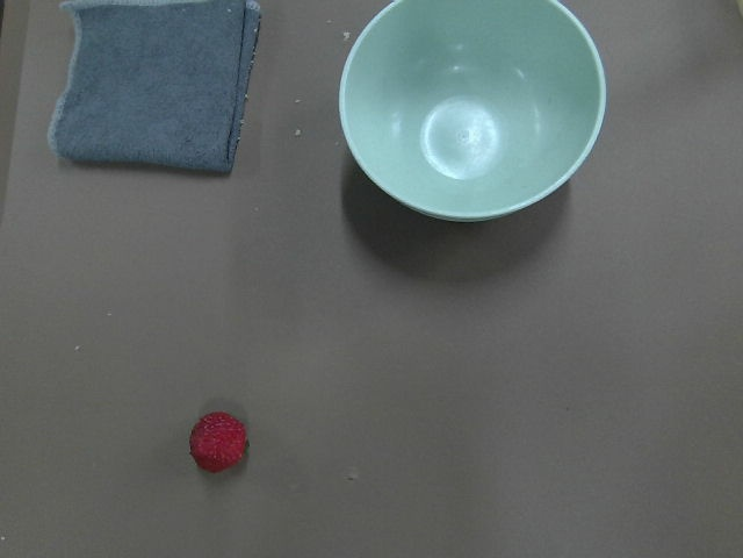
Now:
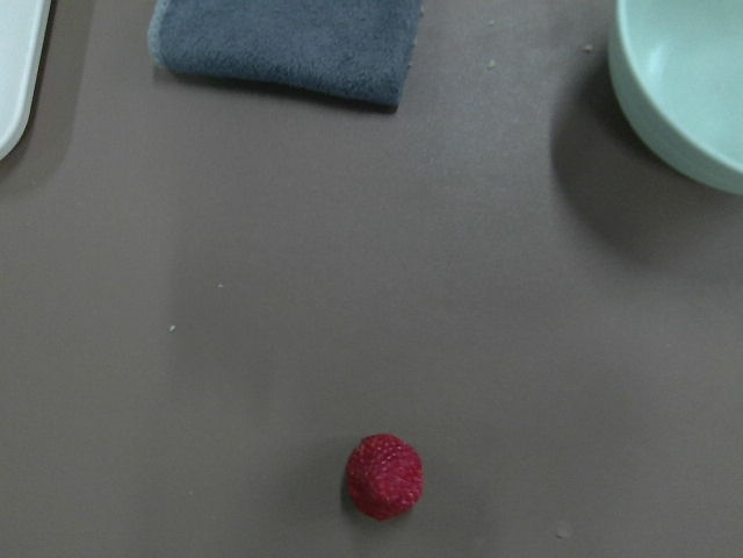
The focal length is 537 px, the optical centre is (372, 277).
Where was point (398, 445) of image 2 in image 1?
[226, 419]
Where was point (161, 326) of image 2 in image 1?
[69, 346]
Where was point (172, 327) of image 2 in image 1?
[77, 347]
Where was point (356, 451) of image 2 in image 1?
[196, 426]
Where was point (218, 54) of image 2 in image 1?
[97, 146]
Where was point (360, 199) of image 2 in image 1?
[205, 242]
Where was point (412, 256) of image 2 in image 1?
[243, 282]
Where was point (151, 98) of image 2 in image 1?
[56, 180]
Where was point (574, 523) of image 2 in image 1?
[360, 469]
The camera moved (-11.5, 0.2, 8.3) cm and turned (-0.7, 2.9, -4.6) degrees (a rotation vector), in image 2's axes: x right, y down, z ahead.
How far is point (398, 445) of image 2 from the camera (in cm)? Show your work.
Match in image 1: (226, 419)
Lens distortion: small
Corrected for the turn = (226, 419) rotated by (0.7, -2.9, 4.6) degrees = (186, 401)
Shift in x = 186 - 398 = -212 px
Pixels from centre = 186 - 372 = -186 px
Depth = (focal length * move right - pixels from centre * move ahead) / shift = (537 * (-11.5) - (-186) * 8.3) / (-212) = (-6175.5 - (-1543.8)) / (-212) = -4631.7 / (-212) = 21.8 cm
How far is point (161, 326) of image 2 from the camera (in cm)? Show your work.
Match in image 1: (69, 346)
Lens distortion: small
Corrected for the turn = (69, 346) rotated by (0.7, -2.9, 4.6) degrees = (28, 315)
Shift in x = 28 - 161 = -133 px
Pixels from centre = 28 - 372 = -344 px
Depth = (focal length * move right - pixels from centre * move ahead) / shift = (537 * (-11.5) - (-344) * 8.3) / (-133) = (-6175.5 - (-2855.2)) / (-133) = -3320.3 / (-133) = 25.0 cm
